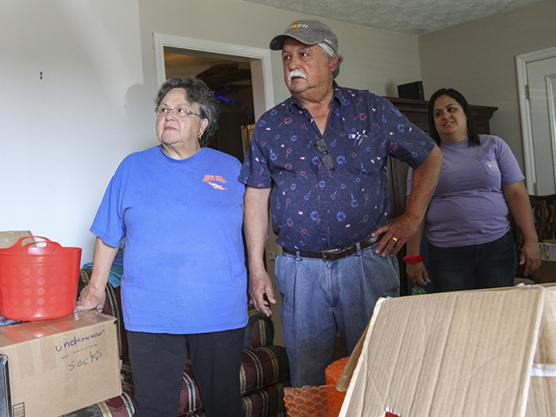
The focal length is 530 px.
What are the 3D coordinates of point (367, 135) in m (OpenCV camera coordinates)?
(0.27, -0.22, 1.61)

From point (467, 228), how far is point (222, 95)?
4125mm

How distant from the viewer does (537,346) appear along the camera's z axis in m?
0.60

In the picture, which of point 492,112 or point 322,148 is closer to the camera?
point 322,148

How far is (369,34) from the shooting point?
183 inches

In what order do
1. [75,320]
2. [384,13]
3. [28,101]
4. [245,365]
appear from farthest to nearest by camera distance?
[384,13] > [28,101] > [245,365] > [75,320]

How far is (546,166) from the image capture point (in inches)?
170

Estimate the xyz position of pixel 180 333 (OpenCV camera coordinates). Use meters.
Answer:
(-0.29, 0.37, 1.58)

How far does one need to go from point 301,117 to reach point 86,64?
1.86 meters

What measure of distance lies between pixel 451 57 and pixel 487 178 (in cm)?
279

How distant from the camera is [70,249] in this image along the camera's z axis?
1.82 m

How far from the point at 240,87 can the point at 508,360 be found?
5583mm

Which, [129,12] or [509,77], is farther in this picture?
[509,77]

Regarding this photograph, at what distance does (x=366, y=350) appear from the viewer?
27.7 inches

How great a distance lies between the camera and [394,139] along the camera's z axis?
1638mm

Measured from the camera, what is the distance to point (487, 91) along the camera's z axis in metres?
4.61

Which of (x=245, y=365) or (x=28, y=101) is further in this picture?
(x=28, y=101)

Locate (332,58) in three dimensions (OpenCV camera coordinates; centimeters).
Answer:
(17, -48, 170)

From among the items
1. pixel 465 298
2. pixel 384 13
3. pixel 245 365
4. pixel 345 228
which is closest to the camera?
pixel 465 298

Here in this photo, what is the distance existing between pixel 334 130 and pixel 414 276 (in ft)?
3.21

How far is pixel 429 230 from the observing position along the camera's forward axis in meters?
2.54

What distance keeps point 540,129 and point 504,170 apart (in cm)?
225

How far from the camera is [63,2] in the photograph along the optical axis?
294 centimetres
